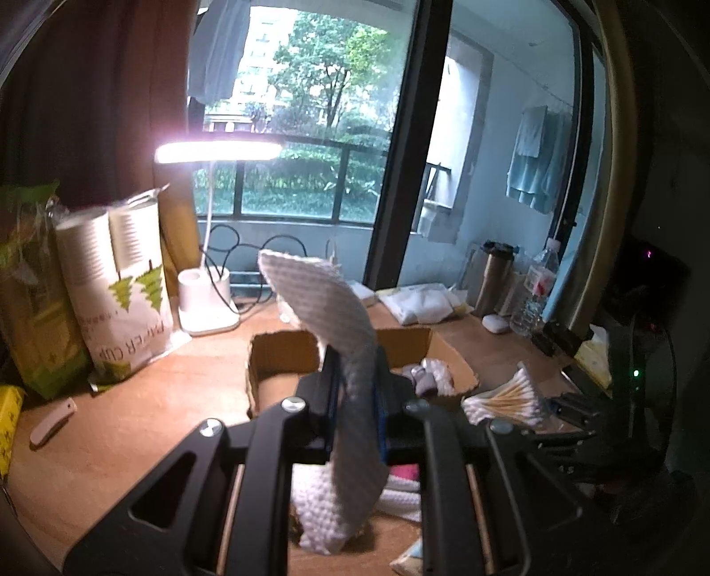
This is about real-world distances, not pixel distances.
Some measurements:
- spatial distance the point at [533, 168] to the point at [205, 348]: 2028 mm
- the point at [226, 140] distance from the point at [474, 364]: 490 mm
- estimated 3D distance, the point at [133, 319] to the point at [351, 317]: 300 mm
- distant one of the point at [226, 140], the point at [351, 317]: the point at [226, 140]
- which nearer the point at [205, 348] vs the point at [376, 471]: the point at [376, 471]
